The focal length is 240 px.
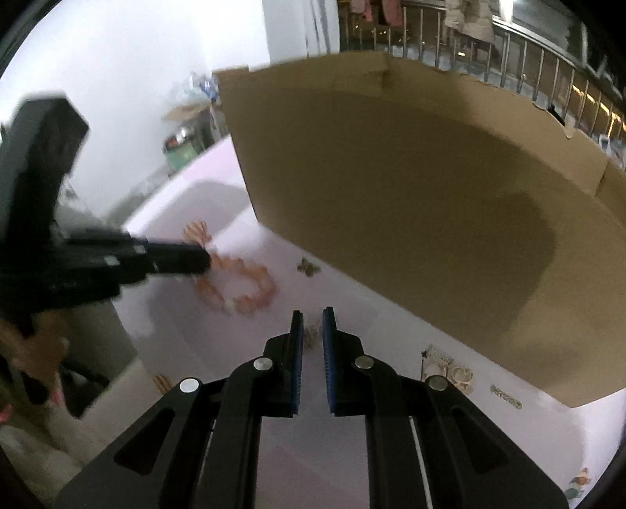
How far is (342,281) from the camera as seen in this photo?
0.493ft

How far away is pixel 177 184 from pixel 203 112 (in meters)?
1.02

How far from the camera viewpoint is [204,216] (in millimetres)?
190

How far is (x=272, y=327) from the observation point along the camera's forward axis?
134 mm

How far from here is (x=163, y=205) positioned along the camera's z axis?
20.9 cm

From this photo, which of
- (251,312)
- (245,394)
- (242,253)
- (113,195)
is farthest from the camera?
(113,195)

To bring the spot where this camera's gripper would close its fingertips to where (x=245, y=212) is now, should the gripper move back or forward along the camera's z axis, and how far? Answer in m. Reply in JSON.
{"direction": "forward", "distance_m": 0.061}

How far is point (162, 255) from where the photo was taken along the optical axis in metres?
0.12

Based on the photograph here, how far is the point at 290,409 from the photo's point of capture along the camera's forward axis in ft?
0.21

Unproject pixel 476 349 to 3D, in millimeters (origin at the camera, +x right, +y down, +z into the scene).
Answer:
(101, 55, 113)

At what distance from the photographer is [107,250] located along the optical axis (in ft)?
0.40

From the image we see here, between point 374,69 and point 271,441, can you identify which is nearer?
point 271,441

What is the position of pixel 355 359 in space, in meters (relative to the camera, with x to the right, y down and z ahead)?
(0.016, 0.036, 0.081)

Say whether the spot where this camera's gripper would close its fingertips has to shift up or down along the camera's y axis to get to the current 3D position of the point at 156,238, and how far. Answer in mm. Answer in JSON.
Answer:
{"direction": "up", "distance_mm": 55}

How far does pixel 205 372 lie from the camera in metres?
0.12

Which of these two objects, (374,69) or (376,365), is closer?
(376,365)

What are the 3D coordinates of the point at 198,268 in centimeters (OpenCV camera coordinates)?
(-7.4, 0.6, 14.7)

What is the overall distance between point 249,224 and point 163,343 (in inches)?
4.24

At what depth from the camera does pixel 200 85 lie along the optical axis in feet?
2.90

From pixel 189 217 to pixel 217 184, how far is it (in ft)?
0.16

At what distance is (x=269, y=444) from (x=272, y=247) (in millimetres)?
125

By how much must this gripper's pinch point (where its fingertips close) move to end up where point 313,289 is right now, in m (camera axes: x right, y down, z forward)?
(0.001, -0.018, 0.019)

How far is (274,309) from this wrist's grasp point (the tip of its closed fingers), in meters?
0.03

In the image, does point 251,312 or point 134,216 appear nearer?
point 251,312

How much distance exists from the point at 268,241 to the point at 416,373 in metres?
0.13

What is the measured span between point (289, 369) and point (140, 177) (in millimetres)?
1581

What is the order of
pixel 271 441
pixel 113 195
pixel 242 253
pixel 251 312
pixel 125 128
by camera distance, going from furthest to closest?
1. pixel 113 195
2. pixel 125 128
3. pixel 242 253
4. pixel 251 312
5. pixel 271 441
